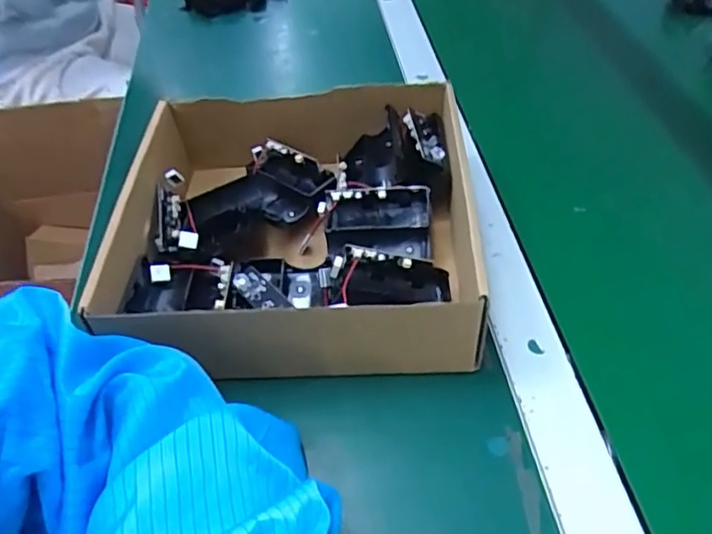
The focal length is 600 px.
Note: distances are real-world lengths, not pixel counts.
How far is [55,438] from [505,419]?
0.243 meters

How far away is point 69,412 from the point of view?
254 millimetres

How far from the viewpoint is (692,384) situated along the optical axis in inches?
37.02

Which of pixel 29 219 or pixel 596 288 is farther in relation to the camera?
pixel 29 219

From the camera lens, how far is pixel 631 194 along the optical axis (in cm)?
93.0

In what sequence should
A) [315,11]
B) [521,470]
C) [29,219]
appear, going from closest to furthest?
[521,470] → [315,11] → [29,219]

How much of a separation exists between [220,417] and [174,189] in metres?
0.243

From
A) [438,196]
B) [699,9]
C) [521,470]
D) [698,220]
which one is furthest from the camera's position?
[698,220]

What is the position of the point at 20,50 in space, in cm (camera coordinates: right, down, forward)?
(-56.2, -36.2, 101.6)

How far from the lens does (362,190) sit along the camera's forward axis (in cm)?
43.8

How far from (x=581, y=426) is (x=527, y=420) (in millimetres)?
32

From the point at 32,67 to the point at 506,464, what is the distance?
1052mm

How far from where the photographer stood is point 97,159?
108.7 cm

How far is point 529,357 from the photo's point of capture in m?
0.394

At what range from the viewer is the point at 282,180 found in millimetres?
510

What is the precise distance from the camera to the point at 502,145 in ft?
3.141

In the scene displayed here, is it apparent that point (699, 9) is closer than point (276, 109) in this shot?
No

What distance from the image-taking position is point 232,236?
1.379 feet

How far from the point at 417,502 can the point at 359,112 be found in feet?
1.003

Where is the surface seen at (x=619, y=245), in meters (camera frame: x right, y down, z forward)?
(0.426, -0.034, 0.981)

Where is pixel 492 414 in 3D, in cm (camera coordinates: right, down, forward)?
(8.3, 8.9, 36.4)

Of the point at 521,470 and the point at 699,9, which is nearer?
the point at 521,470

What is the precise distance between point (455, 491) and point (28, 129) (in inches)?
40.96
